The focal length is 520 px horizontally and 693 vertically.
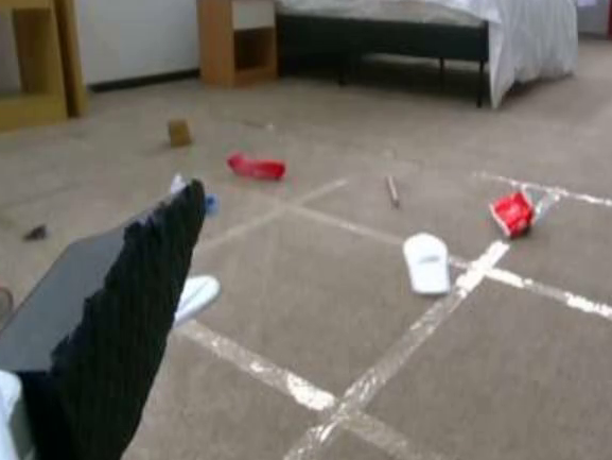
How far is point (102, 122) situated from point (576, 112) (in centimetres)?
237.9

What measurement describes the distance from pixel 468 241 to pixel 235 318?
0.610m

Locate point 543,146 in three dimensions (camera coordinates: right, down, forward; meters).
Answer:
(0.985, -0.260, 2.025)

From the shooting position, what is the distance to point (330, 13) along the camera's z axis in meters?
3.275

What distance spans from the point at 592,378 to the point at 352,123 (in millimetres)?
1708

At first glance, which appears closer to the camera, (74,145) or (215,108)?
(74,145)

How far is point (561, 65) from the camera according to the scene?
3.396 metres

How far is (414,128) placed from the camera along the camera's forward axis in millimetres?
2350

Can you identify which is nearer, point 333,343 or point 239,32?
point 333,343

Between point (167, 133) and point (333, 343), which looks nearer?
point (333, 343)

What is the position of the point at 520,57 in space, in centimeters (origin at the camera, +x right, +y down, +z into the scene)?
(121.5, -73.2, 277.4)

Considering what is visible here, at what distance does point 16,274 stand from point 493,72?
217.8 centimetres

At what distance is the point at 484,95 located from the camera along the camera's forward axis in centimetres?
290.5

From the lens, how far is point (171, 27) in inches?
137.17

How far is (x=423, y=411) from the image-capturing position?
2.616 ft

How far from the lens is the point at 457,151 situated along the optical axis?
199.2 centimetres

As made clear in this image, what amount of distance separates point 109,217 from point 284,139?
860 millimetres

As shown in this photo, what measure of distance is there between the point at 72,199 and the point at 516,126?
1828 mm

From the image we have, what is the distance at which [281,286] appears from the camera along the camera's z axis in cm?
116.2

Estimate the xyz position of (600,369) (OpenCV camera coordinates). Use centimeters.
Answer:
(51.2, 18.2, 84.3)

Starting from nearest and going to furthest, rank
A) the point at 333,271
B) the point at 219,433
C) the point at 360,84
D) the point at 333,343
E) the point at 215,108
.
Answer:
1. the point at 219,433
2. the point at 333,343
3. the point at 333,271
4. the point at 215,108
5. the point at 360,84

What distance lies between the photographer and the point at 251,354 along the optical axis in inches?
37.73

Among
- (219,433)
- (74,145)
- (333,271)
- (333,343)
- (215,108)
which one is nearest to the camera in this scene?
(219,433)
